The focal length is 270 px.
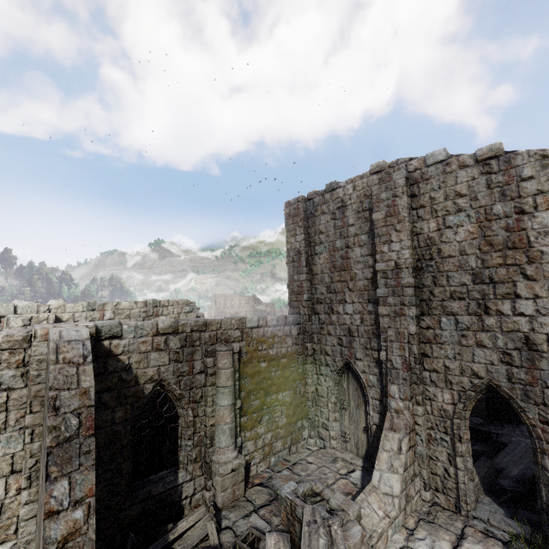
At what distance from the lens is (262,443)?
11016 millimetres

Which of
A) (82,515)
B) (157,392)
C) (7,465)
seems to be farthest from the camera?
(157,392)

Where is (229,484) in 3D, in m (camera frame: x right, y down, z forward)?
(-1.49, 6.92, 9.06)

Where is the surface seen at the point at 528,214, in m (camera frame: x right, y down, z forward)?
(7.15, -1.68, 7.72)

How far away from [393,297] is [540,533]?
6.95 meters

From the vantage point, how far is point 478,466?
998 centimetres

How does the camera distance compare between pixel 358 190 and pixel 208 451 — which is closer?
pixel 208 451

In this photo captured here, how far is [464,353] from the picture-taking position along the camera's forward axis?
8648 millimetres

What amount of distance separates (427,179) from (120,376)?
39.0 ft

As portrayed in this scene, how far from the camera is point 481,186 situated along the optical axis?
8562 millimetres

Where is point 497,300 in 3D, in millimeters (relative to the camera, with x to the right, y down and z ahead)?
(6589, 774, 8125)

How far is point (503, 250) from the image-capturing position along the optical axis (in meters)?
8.09

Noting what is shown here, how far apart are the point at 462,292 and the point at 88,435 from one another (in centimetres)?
1046

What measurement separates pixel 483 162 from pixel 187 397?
12.1 metres

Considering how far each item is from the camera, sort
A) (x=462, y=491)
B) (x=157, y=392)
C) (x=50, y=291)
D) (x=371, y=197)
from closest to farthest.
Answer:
(x=462, y=491) → (x=371, y=197) → (x=157, y=392) → (x=50, y=291)

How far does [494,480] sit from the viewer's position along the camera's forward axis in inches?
386

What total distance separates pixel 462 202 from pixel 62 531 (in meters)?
12.4

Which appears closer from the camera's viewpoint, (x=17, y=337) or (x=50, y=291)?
(x=17, y=337)

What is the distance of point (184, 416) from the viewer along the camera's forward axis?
9.20 metres

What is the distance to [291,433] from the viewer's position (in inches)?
476

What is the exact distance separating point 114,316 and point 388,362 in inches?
435

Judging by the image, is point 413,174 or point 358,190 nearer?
point 413,174

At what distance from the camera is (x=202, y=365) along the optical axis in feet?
31.6
